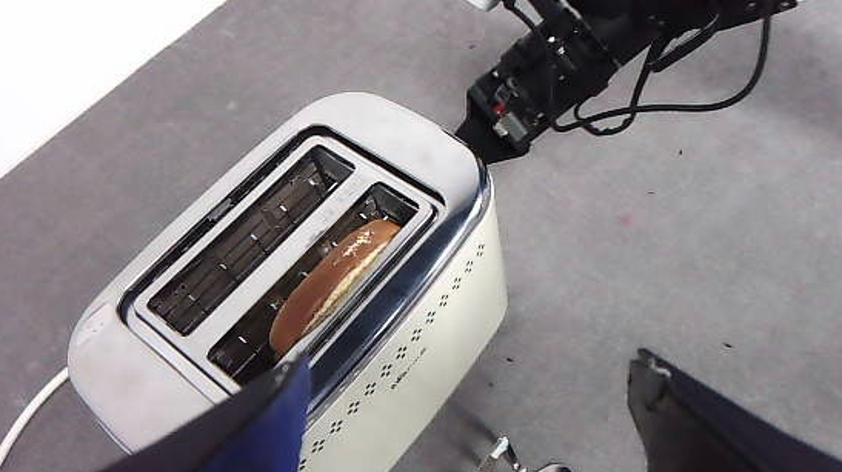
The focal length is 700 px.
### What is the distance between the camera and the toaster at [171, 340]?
The toaster at [171, 340] sits about 38.1 centimetres away.

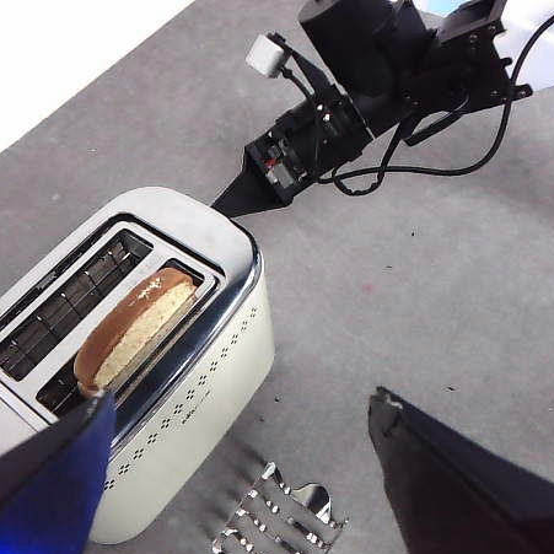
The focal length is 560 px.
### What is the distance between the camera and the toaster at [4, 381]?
The toaster at [4, 381] sits about 38.5 centimetres away.

